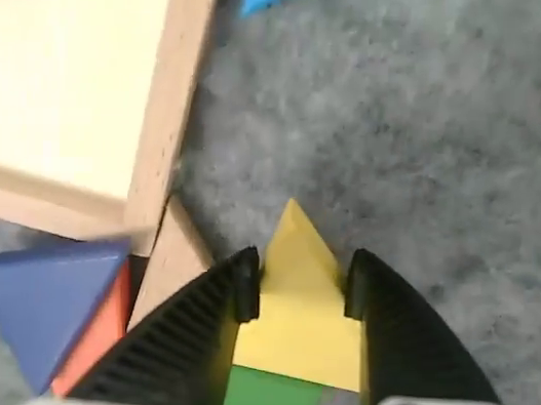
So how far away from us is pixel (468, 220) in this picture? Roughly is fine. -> 13 centimetres.
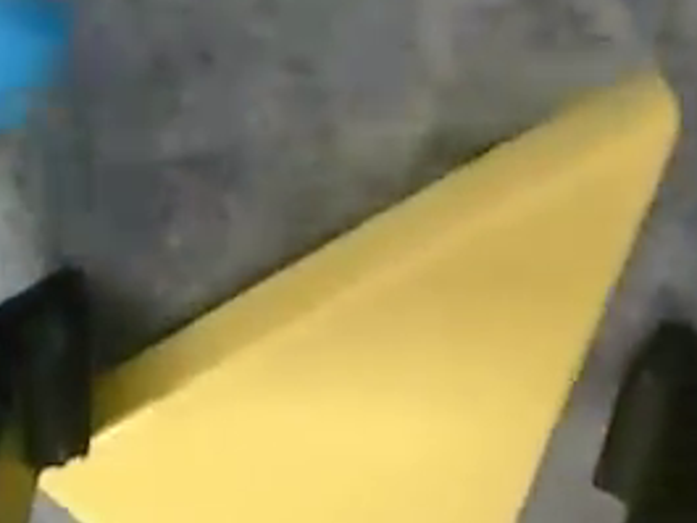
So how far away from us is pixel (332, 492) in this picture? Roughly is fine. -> 12 centimetres.
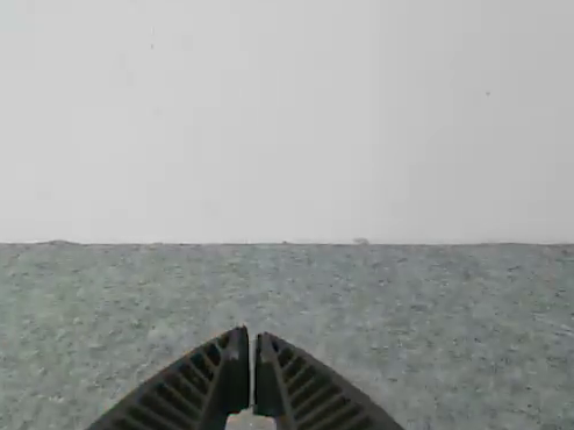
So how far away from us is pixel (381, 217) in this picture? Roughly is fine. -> 44 centimetres.
